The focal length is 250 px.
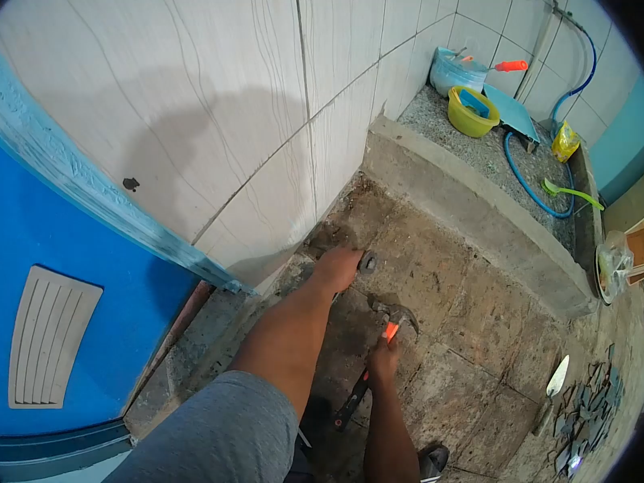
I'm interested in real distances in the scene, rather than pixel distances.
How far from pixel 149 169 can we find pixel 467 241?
793mm

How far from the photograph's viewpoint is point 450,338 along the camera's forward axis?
596mm

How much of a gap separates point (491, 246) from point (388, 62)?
57.6 centimetres

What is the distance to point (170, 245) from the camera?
289 mm

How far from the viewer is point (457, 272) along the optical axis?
0.662 metres

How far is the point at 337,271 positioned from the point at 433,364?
40.3 cm

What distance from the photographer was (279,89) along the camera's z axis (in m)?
0.232

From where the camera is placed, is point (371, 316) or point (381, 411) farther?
point (371, 316)

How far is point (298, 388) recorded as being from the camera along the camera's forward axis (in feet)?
0.691

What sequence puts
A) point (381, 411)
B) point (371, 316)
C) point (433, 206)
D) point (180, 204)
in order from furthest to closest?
point (433, 206)
point (371, 316)
point (381, 411)
point (180, 204)

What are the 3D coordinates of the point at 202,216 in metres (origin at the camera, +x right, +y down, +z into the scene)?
(-0.129, -0.027, 0.247)

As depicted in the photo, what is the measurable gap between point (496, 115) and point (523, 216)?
0.523 meters

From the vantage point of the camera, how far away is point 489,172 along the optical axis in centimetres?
70.8

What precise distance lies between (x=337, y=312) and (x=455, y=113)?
0.792 metres

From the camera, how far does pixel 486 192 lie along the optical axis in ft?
1.723

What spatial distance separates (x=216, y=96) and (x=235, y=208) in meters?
0.149

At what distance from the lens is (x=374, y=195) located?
0.763m

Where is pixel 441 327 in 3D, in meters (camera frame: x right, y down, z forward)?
(0.338, 0.237, 0.608)

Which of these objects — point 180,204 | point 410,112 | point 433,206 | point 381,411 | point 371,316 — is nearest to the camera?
point 180,204

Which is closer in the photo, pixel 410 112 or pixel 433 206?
pixel 433 206

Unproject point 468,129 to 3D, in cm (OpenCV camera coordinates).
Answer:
(54.5, -40.7, 73.1)

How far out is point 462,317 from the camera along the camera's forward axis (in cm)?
61.6
